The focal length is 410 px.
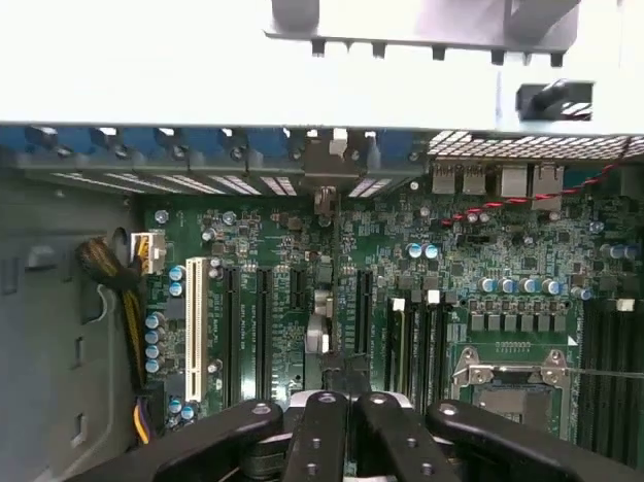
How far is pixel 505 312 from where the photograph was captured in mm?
253

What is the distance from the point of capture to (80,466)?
19.6 centimetres

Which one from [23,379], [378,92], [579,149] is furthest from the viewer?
[579,149]

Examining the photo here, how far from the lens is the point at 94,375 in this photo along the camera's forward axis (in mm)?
208

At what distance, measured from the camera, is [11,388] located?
15.1 centimetres

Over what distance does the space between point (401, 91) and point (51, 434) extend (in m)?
0.199

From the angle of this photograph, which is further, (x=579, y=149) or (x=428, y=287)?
(x=428, y=287)

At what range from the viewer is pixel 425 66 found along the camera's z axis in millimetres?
101

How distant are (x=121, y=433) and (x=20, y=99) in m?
0.206

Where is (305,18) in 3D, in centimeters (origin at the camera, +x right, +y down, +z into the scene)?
(-1.0, -13.9, 25.4)

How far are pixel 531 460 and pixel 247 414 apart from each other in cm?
6.4

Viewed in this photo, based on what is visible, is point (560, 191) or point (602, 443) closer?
point (560, 191)

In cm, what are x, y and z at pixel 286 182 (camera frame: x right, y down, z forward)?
(-1.5, -2.5, 17.7)

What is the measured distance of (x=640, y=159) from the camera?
211 millimetres

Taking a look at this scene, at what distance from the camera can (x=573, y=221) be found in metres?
0.254

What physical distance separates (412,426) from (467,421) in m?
0.014

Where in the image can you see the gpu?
[318,331]

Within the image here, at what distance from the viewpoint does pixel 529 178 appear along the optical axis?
0.744 ft
